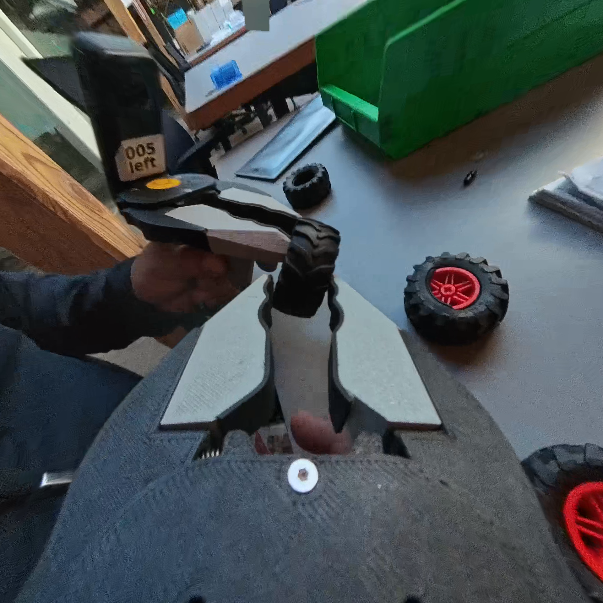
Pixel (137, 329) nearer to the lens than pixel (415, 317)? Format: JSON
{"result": false}
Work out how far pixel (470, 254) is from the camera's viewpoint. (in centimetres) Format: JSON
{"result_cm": 18.6}
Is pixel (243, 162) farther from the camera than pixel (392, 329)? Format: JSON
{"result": true}
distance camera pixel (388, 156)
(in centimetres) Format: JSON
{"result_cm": 29.8}
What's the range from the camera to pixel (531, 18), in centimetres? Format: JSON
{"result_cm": 21.4}
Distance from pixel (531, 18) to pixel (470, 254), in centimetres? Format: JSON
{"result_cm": 21.8}
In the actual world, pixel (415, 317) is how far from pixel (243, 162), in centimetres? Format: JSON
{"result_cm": 45.0}
